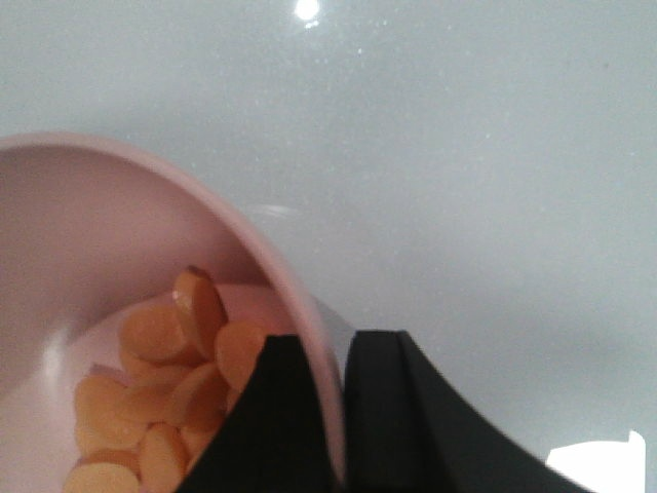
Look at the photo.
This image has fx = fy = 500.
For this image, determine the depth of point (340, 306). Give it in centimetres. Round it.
16 cm
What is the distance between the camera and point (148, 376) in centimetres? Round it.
15 cm
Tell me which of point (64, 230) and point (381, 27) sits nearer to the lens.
point (64, 230)
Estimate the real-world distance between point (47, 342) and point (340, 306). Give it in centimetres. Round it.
9 cm
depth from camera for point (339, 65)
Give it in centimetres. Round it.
16 cm
